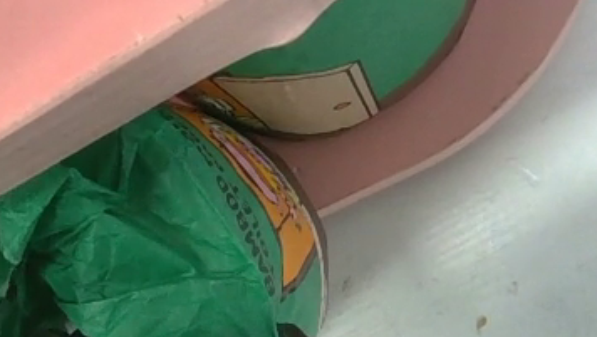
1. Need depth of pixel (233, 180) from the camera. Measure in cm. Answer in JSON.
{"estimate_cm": 13.5}
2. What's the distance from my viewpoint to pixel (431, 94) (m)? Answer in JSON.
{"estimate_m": 0.229}
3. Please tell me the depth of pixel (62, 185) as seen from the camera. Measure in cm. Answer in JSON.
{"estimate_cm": 11.1}
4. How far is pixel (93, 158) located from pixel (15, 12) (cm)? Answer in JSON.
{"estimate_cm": 4.3}
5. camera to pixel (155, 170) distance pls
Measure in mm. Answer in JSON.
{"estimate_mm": 118}
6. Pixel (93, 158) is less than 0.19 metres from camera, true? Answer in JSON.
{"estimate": true}
